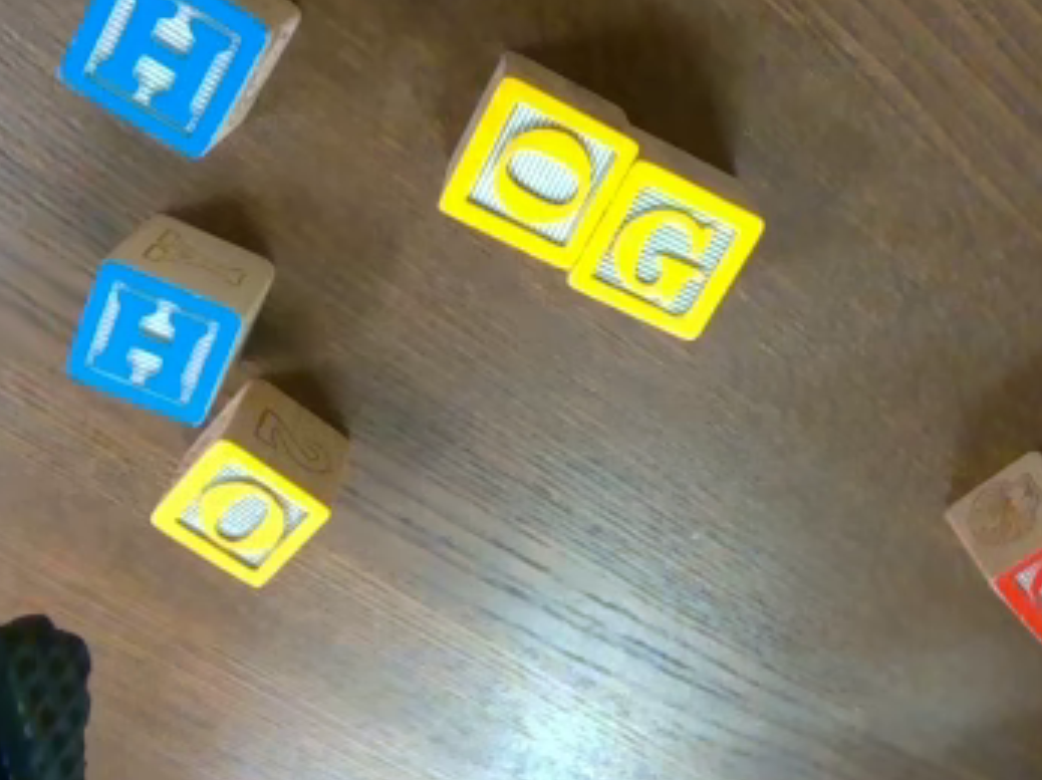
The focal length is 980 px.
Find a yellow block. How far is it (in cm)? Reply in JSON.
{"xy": [670, 245], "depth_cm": 20.0}
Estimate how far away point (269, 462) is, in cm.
21.9
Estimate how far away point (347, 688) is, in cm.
28.3
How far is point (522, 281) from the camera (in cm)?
23.5
